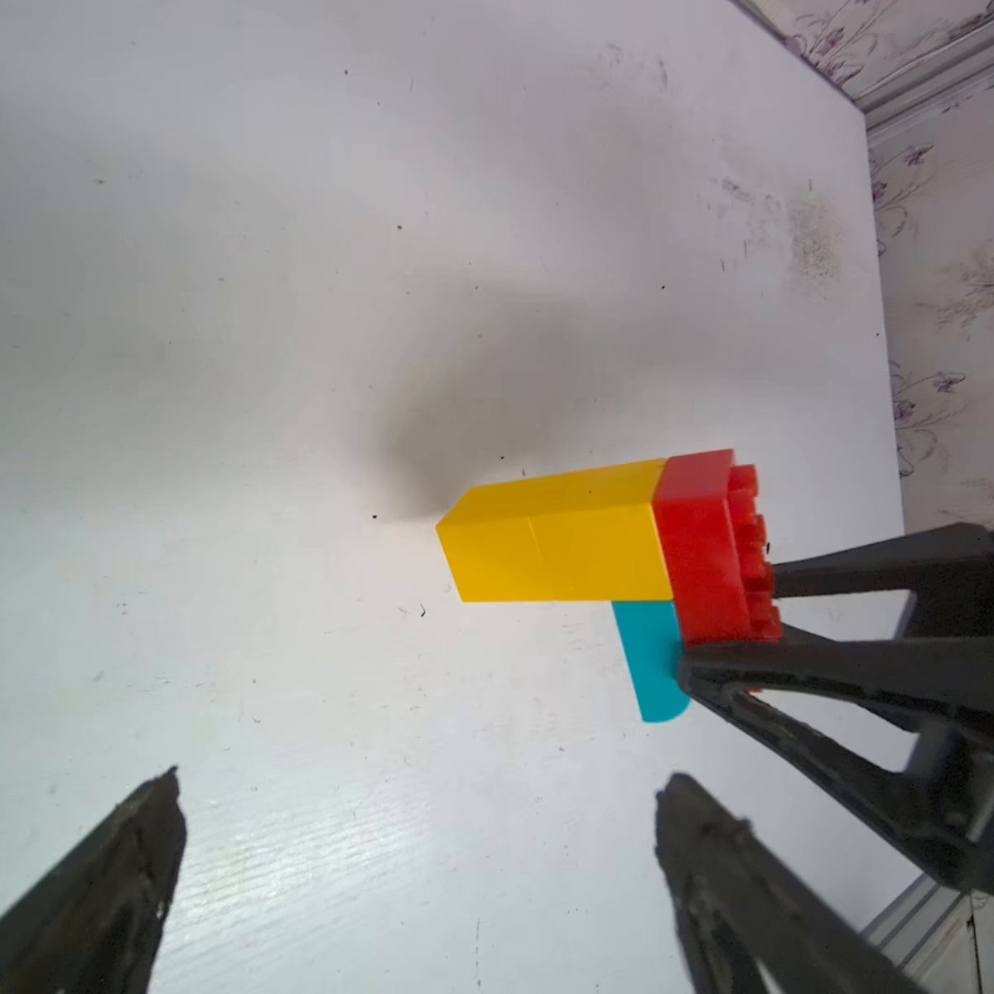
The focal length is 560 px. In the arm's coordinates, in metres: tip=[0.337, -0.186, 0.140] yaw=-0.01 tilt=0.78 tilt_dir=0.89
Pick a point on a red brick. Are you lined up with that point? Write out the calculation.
Red brick: pixel (701, 532)
Going straight down, the gripper lands at: (232, 671)
Error right in the picture ≈ 0.102 m
Error up in the picture ≈ 0.047 m
Picture right, in the arm's axes = (cos(yaw), sin(yaw)) = (cos(-0.01), sin(-0.01)) = (1.000, -0.010)
Picture up, in the arm's axes = (-sin(yaw), cos(yaw)) = (0.010, 1.000)
Move = error right × picture right + error up × picture up = 0.102 × (1.000, -0.010) + 0.047 × (0.010, 1.000) = (0.102, 0.046) m
New position = tip + move = (0.337, -0.186) + (0.102, 0.046) = (0.439, -0.140) m
Distance to move = √(0.102² + 0.046²) = 0.112 m
Lined up (within 0.02 m)? 0.112 ≥ 0.02, so no
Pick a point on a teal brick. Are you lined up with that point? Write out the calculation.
Teal brick: pixel (651, 664)
Going straight down, the gripper lands at: (232, 671)
Error right in the picture ≈ 0.120 m
Error up in the picture ≈ 0.005 m
Picture right, in the arm's axes = (cos(yaw), sin(yaw)) = (cos(-0.01), sin(-0.01)) = (1.000, -0.010)
Picture up, in the arm's axes = (-sin(yaw), cos(yaw)) = (0.010, 1.000)
Move = error right × picture right + error up × picture up = 0.120 × (1.000, -0.010) + 0.005 × (0.010, 1.000) = (0.120, 0.004) m
New position = tip + move = (0.337, -0.186) + (0.120, 0.004) = (0.457, -0.182) m
Distance to move = √(0.120² + 0.004²) = 0.120 m
Lined up (within 0.02 m)? 0.120 ≥ 0.02, so no
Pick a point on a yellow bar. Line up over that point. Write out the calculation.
Yellow bar: pixel (556, 544)
Going straight down, the gripper lands at: (232, 671)
Error right in the picture ≈ 0.087 m
Error up in the picture ≈ 0.044 m
Picture right, in the arm's axes = (cos(yaw), sin(yaw)) = (cos(-0.01), sin(-0.01)) = (1.000, -0.010)
Picture up, in the arm's axes = (-sin(yaw), cos(yaw)) = (0.010, 1.000)
Move = error right × picture right + error up × picture up = 0.087 × (1.000, -0.010) + 0.044 × (0.010, 1.000) = (0.087, 0.043) m
New position = tip + move = (0.337, -0.186) + (0.087, 0.043) = (0.424, -0.143) m
Distance to move = √(0.087² + 0.043²) = 0.097 m
Lined up before moving (within 0.02 m)? 0.097 ≥ 0.02, so no
